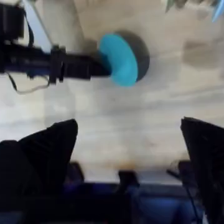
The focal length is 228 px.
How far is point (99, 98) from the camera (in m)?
0.551
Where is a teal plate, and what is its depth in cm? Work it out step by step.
Position in the image: (119, 60)
Opposite edges: (107, 34), (132, 85)
Size in pixels = sqrt((132 - 107)**2 + (85 - 34)**2) = 57 px
Actual size ~ 11.4 cm
Distance from the camera = focal length * actual size / size in pixels = 228 * 11.4 / 57 = 45.6 cm
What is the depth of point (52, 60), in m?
0.415
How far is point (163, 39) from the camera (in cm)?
44.3
